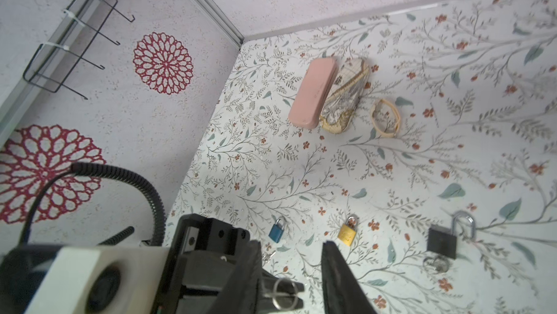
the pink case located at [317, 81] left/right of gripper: right
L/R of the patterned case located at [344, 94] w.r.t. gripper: right
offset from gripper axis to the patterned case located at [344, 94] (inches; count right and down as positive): [4.3, 1.2]
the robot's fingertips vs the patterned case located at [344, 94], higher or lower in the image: lower
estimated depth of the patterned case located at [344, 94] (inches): 16.3
